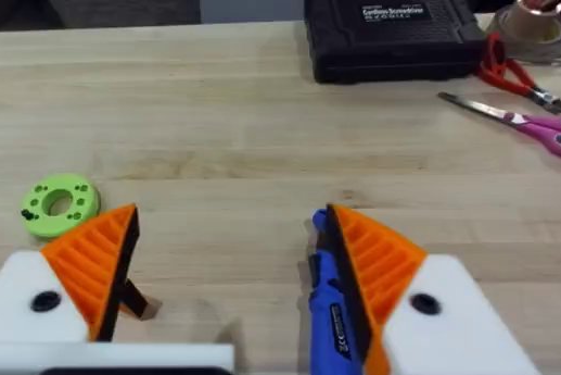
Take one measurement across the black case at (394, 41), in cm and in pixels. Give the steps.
Real span ~ 23.1 cm
Edge pixels: (309, 41), (485, 41)
Span in pixels = 485 - 309 = 176 px
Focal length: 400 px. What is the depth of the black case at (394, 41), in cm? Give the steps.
Depth = focal length * real span / span in pixels = 400 * 23.1 / 176 = 52.5 cm
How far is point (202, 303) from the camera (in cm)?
42.6
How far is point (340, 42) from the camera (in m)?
0.543
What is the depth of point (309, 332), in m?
0.405
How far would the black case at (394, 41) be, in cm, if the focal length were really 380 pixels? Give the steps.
Depth = focal length * real span / span in pixels = 380 * 23.1 / 176 = 49.9 cm
